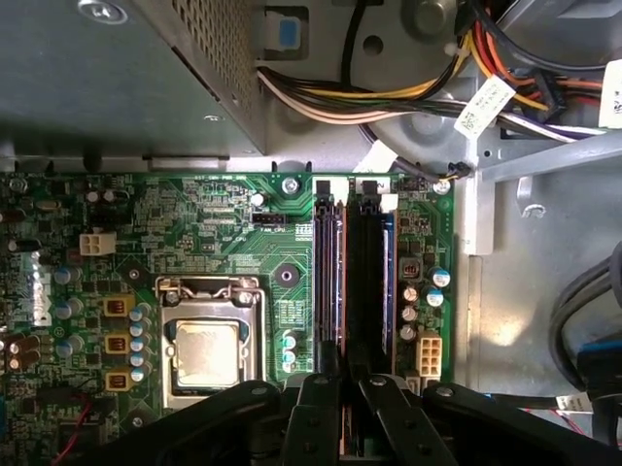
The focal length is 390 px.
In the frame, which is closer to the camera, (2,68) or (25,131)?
(2,68)

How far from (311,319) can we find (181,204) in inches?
3.32

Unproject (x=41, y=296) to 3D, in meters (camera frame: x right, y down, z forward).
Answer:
(-0.134, 0.030, 0.189)

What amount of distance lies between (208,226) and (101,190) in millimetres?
53

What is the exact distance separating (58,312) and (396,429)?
16.9 cm

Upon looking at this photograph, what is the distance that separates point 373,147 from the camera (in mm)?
185

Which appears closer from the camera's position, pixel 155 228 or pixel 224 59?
pixel 224 59

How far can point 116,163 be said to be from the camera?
192 millimetres

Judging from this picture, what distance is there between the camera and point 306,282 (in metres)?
0.19

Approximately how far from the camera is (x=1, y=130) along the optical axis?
135mm

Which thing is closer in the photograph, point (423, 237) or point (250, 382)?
point (250, 382)

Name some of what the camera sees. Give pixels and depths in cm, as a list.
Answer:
- power-supply box (118, 68): 7.7 cm
- processor socket (206, 350): 18.5 cm

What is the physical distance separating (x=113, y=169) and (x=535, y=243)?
22.1 cm

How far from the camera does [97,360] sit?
189 millimetres

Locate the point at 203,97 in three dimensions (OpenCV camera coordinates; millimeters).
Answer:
(-27, -35, 96)

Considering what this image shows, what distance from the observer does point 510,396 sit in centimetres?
18.2

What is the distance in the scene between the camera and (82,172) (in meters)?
0.19

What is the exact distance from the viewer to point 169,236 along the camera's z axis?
0.19 meters
